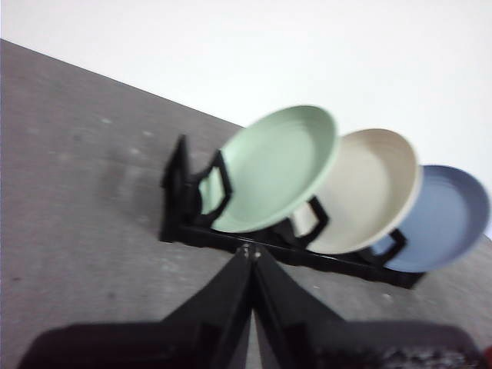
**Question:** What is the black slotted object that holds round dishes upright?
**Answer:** It is a dish rack.

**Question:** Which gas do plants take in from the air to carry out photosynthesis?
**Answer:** Plants take in carbon dioxide for photosynthesis.

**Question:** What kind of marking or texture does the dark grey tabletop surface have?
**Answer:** Faint, mottled lighter specks

**Question:** I want to know the distance between the gripper fingertips and the green plate at [273, 170]. Measure in centimeters. No need to be exact. Write numbers in words.
**Answer:** thirty-three centimetres

**Question:** Please say if the rack at [261, 239] is on the left or right of the tool.
**Answer:** right

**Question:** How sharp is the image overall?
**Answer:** Slightly blurry and low-resolution

